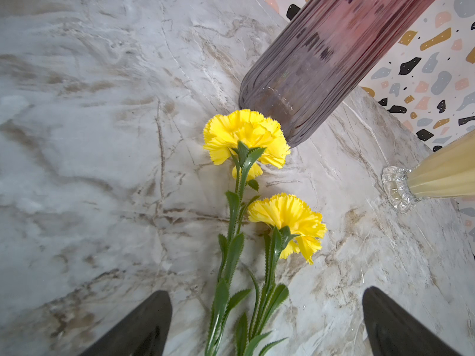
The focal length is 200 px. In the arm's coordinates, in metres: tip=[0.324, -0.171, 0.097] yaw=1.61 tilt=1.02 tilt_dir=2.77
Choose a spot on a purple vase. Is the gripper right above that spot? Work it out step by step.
Purple vase: at (317, 62)
Spot straight below the gripper: (217, 293)
Gap right in the image: about 0.042 m
Gap up in the image: about 0.167 m
Image right, in the arm's axes = (cos(yaw), sin(yaw)) = (cos(1.61), sin(1.61)) = (-0.039, 0.999)
Image up, in the arm's axes = (-sin(yaw), cos(yaw)) = (-0.999, -0.039)
Move = gap right * image right + gap up * image up = 0.042 * (-0.039, 0.999) + 0.167 * (-0.999, -0.039) = (-0.168, 0.035) m
Target = tip + move = (0.324, -0.171) + (-0.168, 0.035) = (0.156, -0.136) m
Distance to move = sqrt((-0.168)^2 + 0.035^2) = 0.172 m
Lined up (within 0.02 m)? 0.172 >= 0.02, so no
